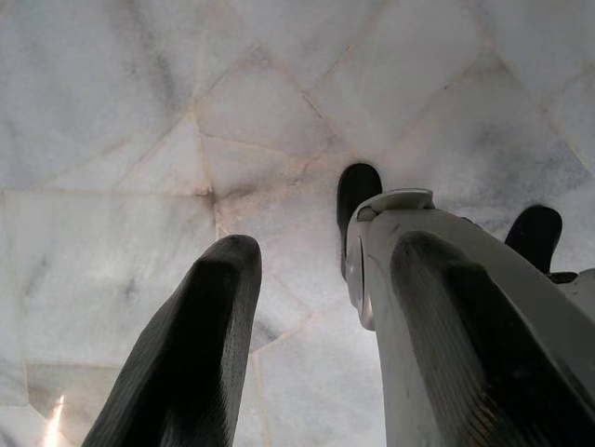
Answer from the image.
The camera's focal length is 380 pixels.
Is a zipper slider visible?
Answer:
No.
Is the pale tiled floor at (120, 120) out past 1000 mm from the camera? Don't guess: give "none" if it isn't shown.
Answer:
No.
